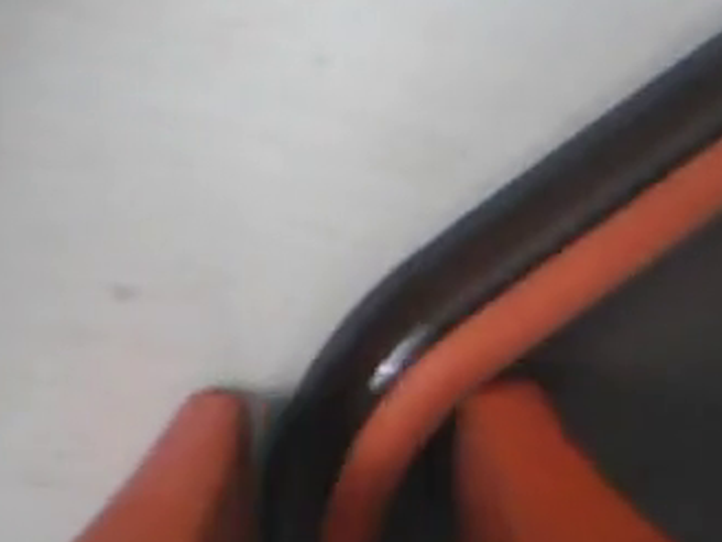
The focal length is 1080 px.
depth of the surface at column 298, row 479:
113 millimetres.
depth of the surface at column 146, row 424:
126 millimetres.
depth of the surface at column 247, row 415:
111 millimetres.
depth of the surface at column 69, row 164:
115 millimetres.
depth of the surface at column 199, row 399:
112 millimetres.
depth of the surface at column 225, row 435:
104 millimetres.
